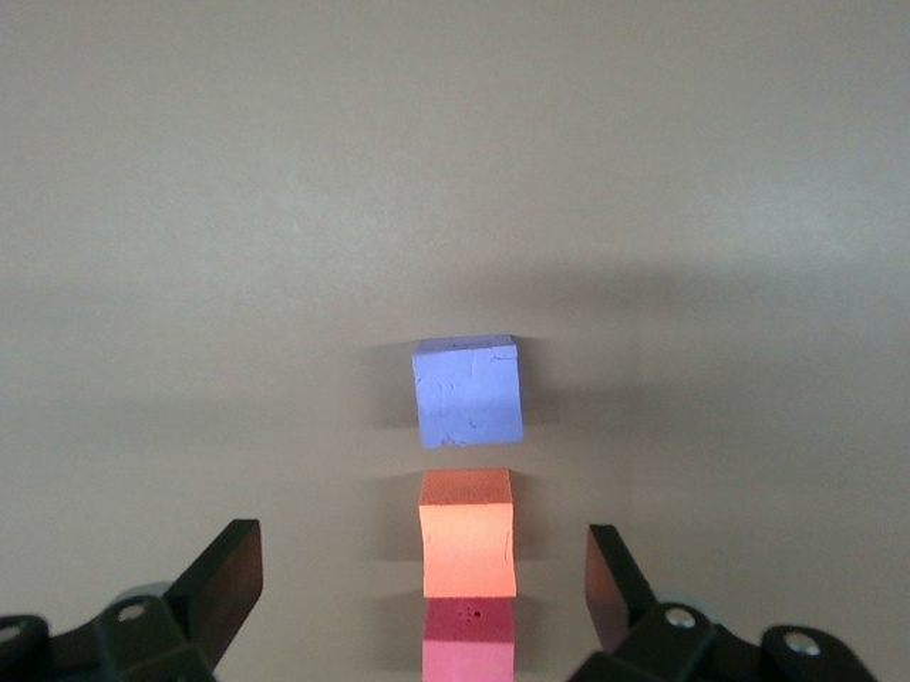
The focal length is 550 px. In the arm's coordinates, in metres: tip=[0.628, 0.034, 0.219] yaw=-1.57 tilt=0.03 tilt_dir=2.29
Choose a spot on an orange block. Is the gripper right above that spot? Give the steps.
Orange block: at (465, 503)
Going straight down, the gripper lands at: (449, 420)
Error right in the picture ~ 0.009 m
Error up in the picture ~ -0.056 m
Picture right, in the arm's axes = (cos(yaw), sin(yaw)) = (cos(-1.57), sin(-1.57)) = (0.001, -1.000)
Picture up, in the arm's axes = (-sin(yaw), cos(yaw)) = (1.000, 0.001)
Move = error right * picture right + error up * picture up = 0.009 * (0.001, -1.000) + (-0.056) * (1.000, 0.001) = (-0.056, -0.009) m
Goal = tip + move = (0.628, 0.034) + (-0.056, -0.009) = (0.572, 0.025) m
Length of the move = sqrt((-0.056)**2 + (-0.009)**2) = 0.057 m
Lined up (within 0.02 m)? 0.057 >= 0.02, so no
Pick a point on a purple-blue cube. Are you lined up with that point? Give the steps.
Purple-blue cube: at (465, 375)
Going straight down, the gripper lands at: (449, 420)
Error right in the picture ~ 0.010 m
Error up in the picture ~ 0.027 m
Picture right, in the arm's axes = (cos(yaw), sin(yaw)) = (cos(-1.57), sin(-1.57)) = (0.001, -1.000)
Picture up, in the arm's axes = (-sin(yaw), cos(yaw)) = (1.000, 0.001)
Move = error right * picture right + error up * picture up = 0.010 * (0.001, -1.000) + 0.027 * (1.000, 0.001) = (0.027, -0.010) m
Goal = tip + move = (0.628, 0.034) + (0.027, -0.010) = (0.655, 0.024) m
Length of the move = sqrt(0.027**2 + (-0.010)**2) = 0.029 m
Lined up (within 0.02 m)? 0.029 >= 0.02, so no
